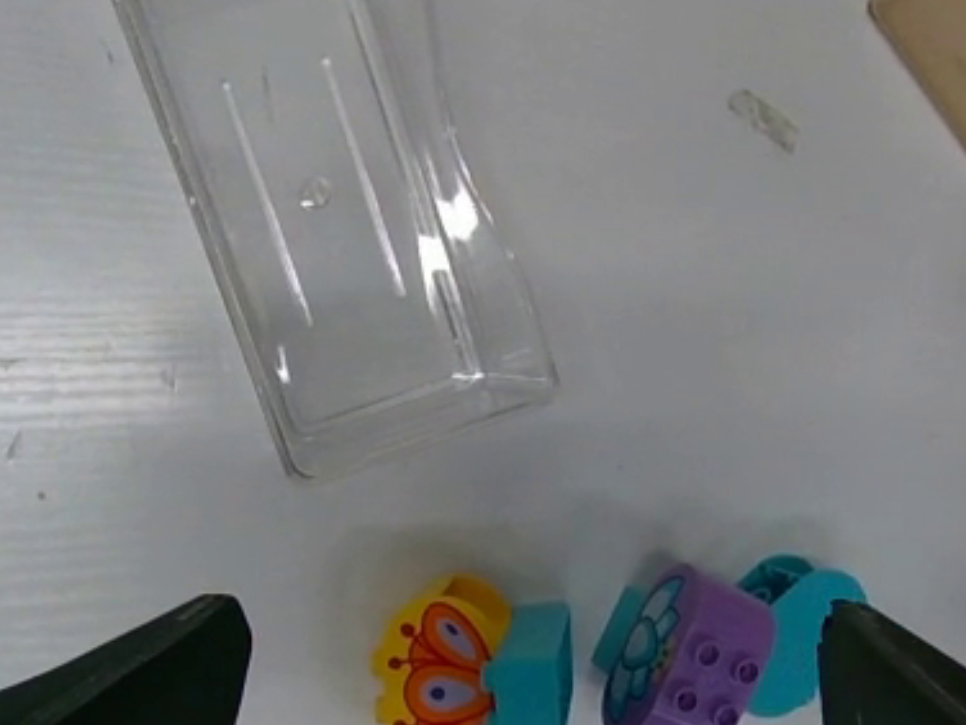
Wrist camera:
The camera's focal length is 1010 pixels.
Suppose the frame were flipped horizontally; would the small teal block at pixel (533,669) then be leftward of the purple round brick at pixel (697,649)?
=> no
If the camera had to face away from the purple round brick at pixel (697,649), which way would it rotate, left or right?
=> left
